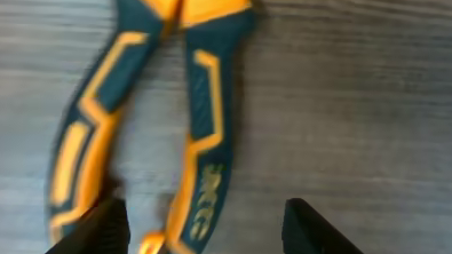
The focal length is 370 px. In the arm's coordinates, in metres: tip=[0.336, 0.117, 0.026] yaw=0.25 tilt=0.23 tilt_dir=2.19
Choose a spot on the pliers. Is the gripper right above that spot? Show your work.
Pliers: at (206, 112)
Going straight down, the gripper lands at: (211, 182)
Error right in the picture ≈ -0.002 m
Error up in the picture ≈ 0.022 m
Picture right, in the arm's axes = (cos(yaw), sin(yaw)) = (cos(0.25), sin(0.25)) = (0.969, 0.247)
Picture up, in the arm's axes = (-sin(yaw), cos(yaw)) = (-0.247, 0.969)
Move = error right × picture right + error up × picture up = -0.002 × (0.969, 0.247) + 0.022 × (-0.247, 0.969) = (-0.007, 0.021) m
Target = tip + move = (0.336, 0.117) + (-0.007, 0.021) = (0.329, 0.138) m
Distance to move = √((-0.007)² + 0.021²) = 0.022 m
Lined up (within 0.02 m)? 0.022 ≥ 0.02, so no
